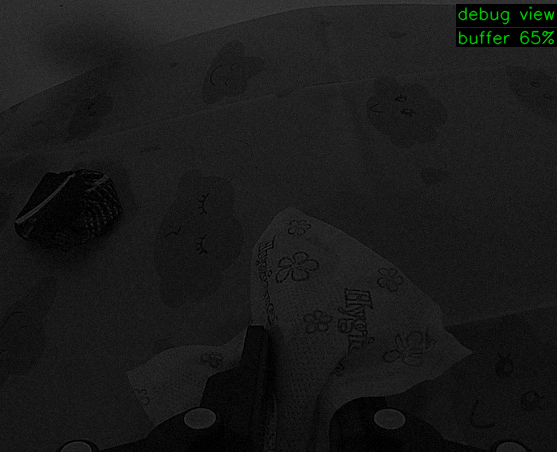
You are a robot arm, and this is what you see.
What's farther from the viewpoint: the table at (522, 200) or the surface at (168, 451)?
Of the table at (522, 200) and the surface at (168, 451), the camera is farther from the table at (522, 200).
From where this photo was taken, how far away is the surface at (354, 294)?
Seen from the camera, the surface at (354, 294) lies at a depth of 109 millimetres.
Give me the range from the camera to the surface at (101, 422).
The depth at the surface at (101, 422) is 124 millimetres.
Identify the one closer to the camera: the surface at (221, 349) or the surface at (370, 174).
Between the surface at (221, 349) and the surface at (370, 174), the one that comes first in depth is the surface at (221, 349).
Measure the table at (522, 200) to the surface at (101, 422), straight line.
From the table at (522, 200) to the surface at (101, 422) it is 188 millimetres.
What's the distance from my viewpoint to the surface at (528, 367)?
From the viewpoint of this photo, the surface at (528, 367) is 104 millimetres away.
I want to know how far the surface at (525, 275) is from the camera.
From the viewpoint of this photo, the surface at (525, 275) is 126 millimetres away.
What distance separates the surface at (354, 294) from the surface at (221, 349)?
Straight-line distance, the surface at (354, 294) to the surface at (221, 349): 51 millimetres.
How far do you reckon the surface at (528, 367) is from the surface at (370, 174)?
Measured point to point, the surface at (528, 367) and the surface at (370, 174) are 107 millimetres apart.
